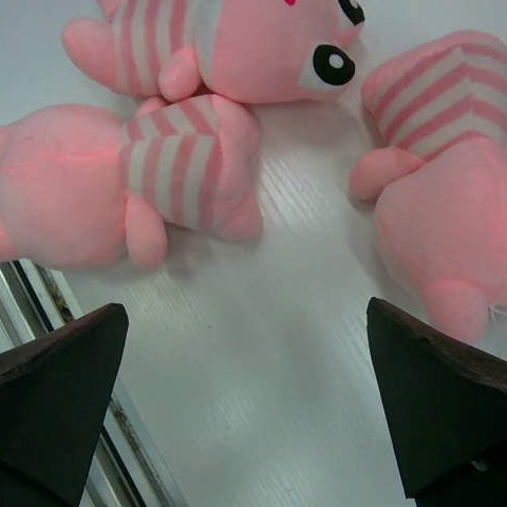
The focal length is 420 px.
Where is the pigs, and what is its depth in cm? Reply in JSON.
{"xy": [77, 195], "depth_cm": 25.2}
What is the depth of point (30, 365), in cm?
8.9
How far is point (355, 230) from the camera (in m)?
0.305
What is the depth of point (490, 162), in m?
0.226
